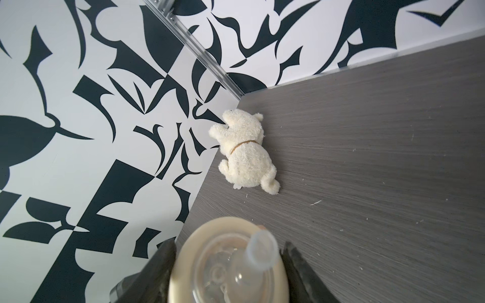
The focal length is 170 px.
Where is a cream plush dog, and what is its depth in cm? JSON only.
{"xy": [248, 168], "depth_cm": 39.9}
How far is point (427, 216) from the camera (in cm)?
23.3
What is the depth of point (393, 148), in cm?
29.3
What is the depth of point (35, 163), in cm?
44.0
